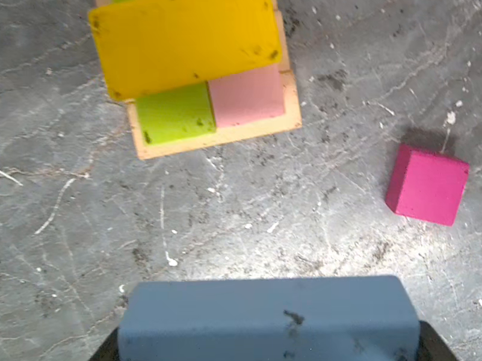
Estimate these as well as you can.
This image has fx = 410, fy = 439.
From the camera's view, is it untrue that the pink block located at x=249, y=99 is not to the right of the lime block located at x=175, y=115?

yes

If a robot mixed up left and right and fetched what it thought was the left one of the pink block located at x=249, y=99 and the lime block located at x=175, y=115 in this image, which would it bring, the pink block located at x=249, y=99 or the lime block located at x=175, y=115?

the pink block

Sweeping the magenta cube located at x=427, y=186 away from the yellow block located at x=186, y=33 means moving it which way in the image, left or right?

right

